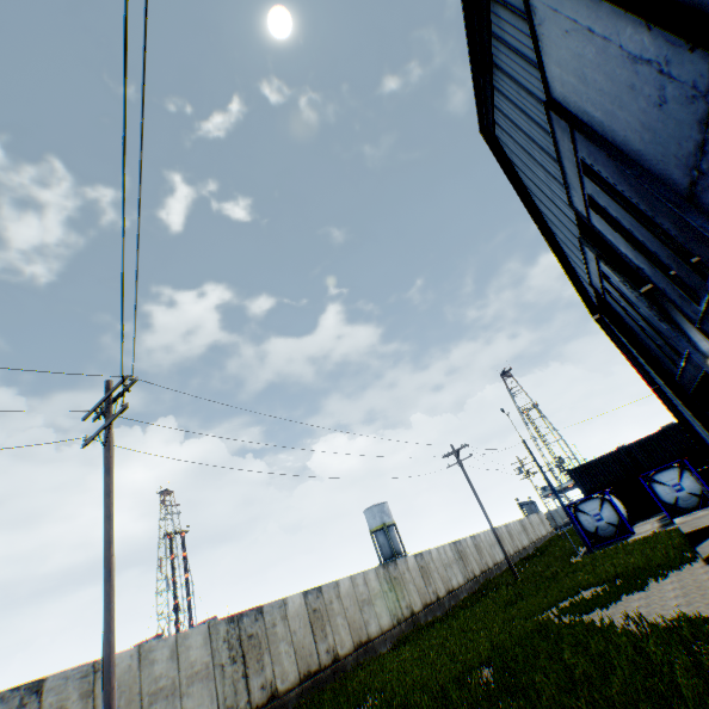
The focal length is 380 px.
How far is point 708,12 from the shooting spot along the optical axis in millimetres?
4490

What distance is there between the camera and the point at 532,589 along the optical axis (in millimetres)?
19132

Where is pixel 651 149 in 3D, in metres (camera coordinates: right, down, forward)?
(5.53, -3.84, 7.26)

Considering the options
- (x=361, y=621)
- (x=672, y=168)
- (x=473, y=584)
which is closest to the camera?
(x=672, y=168)

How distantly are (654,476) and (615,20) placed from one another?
29422 mm

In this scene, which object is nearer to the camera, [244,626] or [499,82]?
[499,82]

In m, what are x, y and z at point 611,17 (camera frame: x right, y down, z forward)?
(3.90, -5.14, 5.86)

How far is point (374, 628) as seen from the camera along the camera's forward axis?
19.3m

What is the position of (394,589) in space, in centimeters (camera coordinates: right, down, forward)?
(225, 1349, 2228)

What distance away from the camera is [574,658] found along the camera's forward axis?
8.06 m

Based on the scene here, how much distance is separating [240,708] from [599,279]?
68.1ft

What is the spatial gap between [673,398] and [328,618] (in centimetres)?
2006

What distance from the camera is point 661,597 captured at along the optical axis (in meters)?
11.7

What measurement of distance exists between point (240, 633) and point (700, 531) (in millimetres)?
18310

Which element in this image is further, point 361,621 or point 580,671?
point 361,621

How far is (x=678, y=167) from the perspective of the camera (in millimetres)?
6894

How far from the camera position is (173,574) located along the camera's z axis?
77.0 meters

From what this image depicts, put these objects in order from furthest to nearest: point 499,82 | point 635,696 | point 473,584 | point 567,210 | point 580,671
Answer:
point 473,584
point 567,210
point 499,82
point 580,671
point 635,696

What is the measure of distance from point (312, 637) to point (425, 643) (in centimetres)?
471

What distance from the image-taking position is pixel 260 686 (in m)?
13.6

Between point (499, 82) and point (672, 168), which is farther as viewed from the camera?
point (499, 82)

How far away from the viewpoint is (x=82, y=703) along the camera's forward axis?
985cm

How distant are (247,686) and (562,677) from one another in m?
11.0
